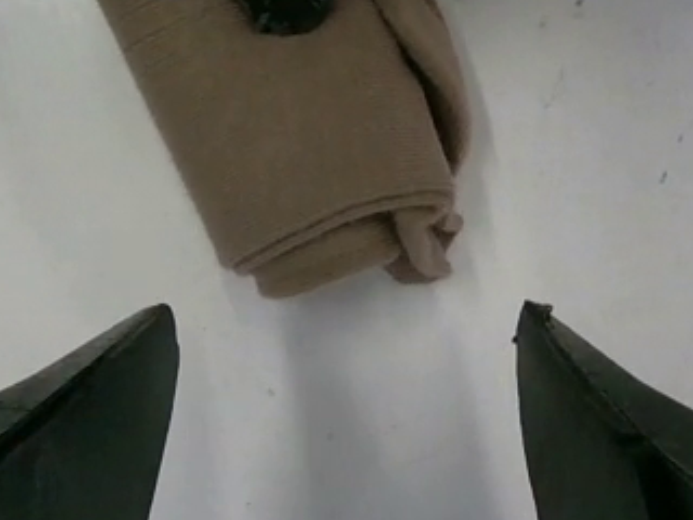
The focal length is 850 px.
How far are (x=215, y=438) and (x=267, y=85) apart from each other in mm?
100

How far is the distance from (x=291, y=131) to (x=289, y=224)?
18mm

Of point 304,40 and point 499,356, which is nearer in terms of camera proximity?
point 304,40

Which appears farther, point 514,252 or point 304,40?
point 514,252

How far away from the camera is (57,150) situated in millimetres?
203

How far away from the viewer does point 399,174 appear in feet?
0.528

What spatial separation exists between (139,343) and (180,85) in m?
0.056

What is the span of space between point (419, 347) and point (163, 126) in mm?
86

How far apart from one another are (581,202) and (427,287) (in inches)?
1.69

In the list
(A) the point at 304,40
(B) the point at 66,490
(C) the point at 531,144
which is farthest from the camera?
(C) the point at 531,144

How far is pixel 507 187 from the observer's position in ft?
0.673

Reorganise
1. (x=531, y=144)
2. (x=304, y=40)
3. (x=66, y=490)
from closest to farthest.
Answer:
(x=66, y=490), (x=304, y=40), (x=531, y=144)

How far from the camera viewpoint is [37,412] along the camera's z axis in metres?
0.098

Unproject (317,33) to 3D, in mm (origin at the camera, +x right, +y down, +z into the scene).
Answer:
(-6, -43, 161)

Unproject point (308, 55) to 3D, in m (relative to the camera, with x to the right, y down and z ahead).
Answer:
(-0.007, -0.039, 0.161)

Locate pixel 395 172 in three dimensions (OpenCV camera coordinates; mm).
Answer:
(9, -17, 161)

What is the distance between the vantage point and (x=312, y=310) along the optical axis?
8.37 inches

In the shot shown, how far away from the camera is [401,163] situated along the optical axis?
161mm

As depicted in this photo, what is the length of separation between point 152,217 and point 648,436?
0.144 m

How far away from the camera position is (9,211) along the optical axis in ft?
0.676

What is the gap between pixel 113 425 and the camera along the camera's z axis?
0.119 m

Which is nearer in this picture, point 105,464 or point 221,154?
point 105,464

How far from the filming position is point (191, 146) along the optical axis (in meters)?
0.166
